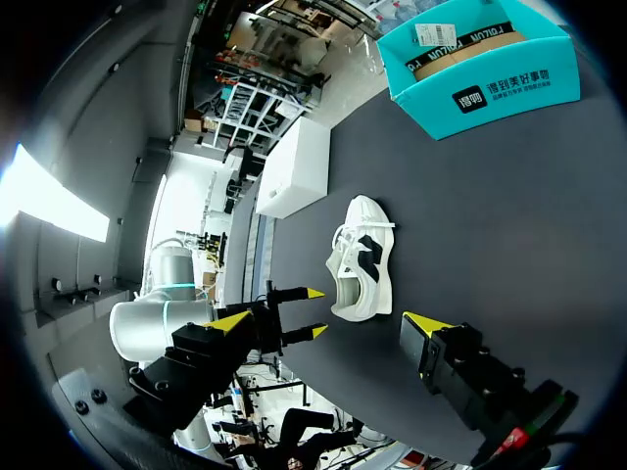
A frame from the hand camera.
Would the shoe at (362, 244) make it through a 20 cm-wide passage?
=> yes
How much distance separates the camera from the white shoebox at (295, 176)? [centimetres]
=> 61.9
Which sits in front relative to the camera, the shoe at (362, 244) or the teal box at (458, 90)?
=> teal box
